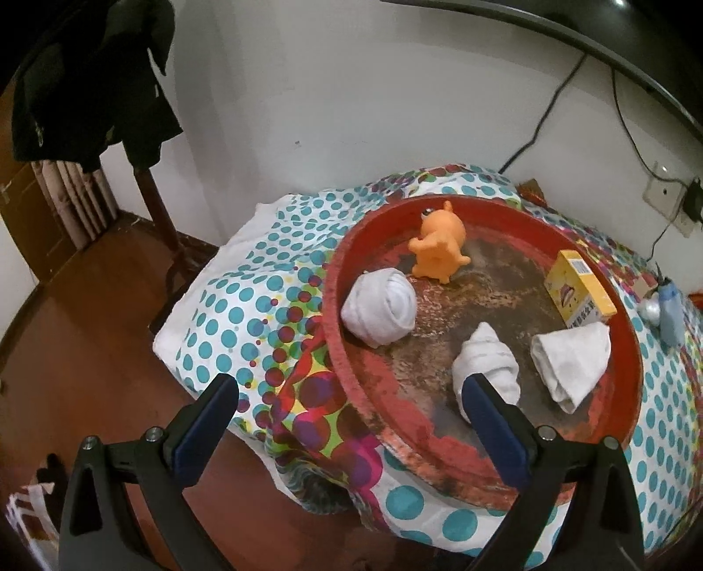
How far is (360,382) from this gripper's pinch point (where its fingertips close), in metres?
0.062

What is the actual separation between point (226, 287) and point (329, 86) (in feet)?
1.416

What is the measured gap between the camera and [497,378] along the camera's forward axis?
0.154 metres

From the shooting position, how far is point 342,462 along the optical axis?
0.153m

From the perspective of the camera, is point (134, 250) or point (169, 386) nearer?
point (169, 386)

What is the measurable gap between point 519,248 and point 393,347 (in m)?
0.225

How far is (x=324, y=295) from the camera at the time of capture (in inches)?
7.46

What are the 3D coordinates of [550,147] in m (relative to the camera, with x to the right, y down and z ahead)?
(0.341, -0.255, 0.314)

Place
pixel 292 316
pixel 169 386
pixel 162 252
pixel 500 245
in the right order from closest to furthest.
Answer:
pixel 500 245, pixel 292 316, pixel 169 386, pixel 162 252

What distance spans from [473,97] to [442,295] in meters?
0.363

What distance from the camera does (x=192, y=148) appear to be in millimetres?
695

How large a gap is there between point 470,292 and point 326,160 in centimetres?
46.6

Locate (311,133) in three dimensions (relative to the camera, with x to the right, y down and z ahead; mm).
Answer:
(-86, -363, 517)

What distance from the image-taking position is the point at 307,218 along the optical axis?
563mm

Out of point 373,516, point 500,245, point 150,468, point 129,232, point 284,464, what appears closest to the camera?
point 150,468

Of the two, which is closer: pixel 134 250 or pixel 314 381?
pixel 314 381

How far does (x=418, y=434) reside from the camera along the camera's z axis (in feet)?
0.528

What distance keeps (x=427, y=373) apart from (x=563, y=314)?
172 millimetres

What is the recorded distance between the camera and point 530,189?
0.375 m

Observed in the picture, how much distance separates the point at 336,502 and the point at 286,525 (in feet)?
0.620

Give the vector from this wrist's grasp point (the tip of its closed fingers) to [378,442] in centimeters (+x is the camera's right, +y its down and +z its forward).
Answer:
(1.8, 6.1, 2.9)

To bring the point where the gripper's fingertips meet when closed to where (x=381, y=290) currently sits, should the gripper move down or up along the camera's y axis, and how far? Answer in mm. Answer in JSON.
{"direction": "up", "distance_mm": 39}

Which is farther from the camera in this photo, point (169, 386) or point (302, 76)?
point (169, 386)

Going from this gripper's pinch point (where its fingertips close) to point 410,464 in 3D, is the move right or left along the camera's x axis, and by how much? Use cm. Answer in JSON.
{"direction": "right", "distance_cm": 3.1}

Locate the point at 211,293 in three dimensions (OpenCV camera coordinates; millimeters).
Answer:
(-222, -7, 394)

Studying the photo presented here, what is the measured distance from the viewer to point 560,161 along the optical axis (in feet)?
1.046

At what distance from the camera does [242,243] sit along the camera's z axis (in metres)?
0.528
